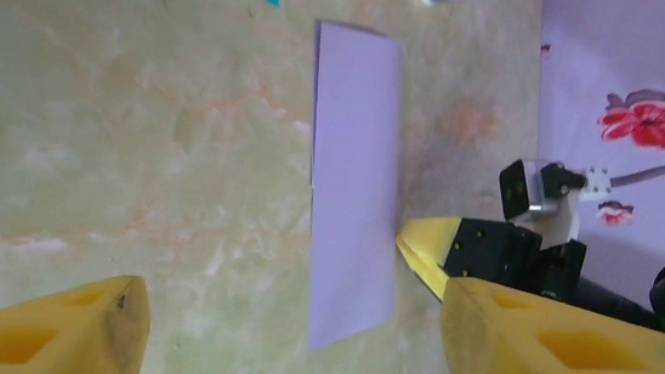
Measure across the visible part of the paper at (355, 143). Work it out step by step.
True size ≈ 20.6 cm
Opposite edges: (350, 334), (359, 29)
Apparent size = √((359 - 350)² + (334 - 29)²) = 305 px
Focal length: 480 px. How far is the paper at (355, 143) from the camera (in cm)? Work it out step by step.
Distance from the camera = focal length × true size / apparent size = 480 × 20.6 / 305 = 32.4 cm
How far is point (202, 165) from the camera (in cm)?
22.2
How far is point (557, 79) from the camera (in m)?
0.755
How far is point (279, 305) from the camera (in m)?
0.263
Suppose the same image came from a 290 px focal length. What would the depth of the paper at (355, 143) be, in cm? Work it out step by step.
Distance from the camera = focal length × true size / apparent size = 290 × 20.6 / 305 = 19.6 cm
